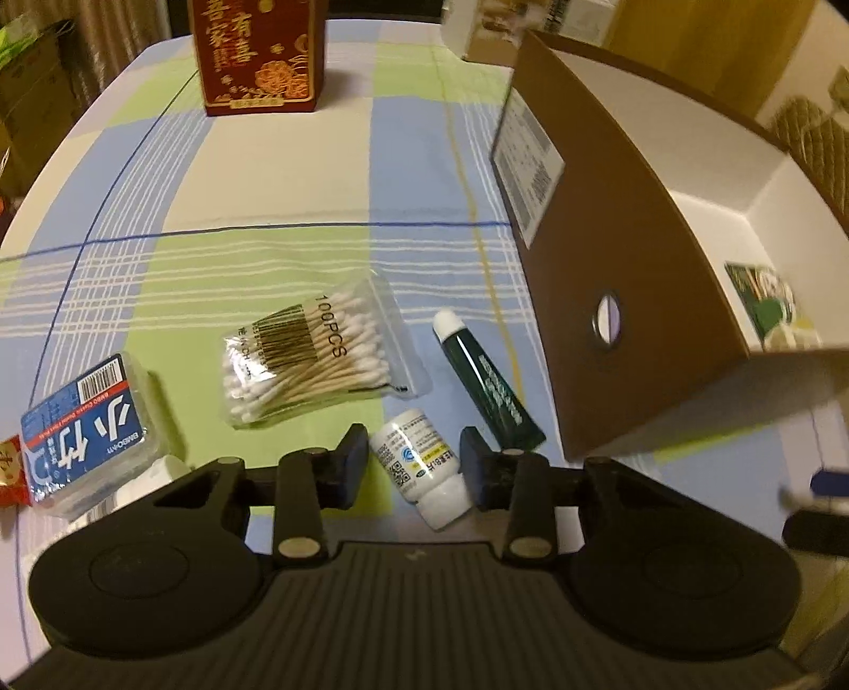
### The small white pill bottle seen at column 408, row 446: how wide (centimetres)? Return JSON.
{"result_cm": 2.6}

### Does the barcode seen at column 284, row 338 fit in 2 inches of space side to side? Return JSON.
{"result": true}

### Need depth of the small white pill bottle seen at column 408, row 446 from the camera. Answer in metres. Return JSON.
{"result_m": 0.149}

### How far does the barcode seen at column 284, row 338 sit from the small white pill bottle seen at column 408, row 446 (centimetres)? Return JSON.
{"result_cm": 7.2}

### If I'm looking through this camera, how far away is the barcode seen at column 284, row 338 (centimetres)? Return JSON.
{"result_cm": 16.9}

